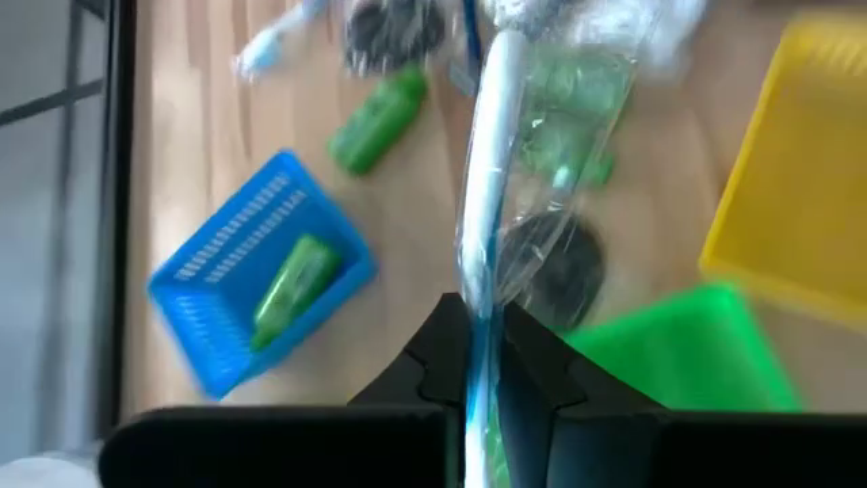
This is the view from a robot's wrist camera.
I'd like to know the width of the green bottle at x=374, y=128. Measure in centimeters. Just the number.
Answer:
3.9
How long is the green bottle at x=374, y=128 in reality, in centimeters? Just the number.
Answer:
10.4
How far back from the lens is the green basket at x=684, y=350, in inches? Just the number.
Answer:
9.7
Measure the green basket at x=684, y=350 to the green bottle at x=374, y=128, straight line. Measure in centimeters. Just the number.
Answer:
26.3
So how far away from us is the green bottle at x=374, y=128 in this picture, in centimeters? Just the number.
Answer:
34.6
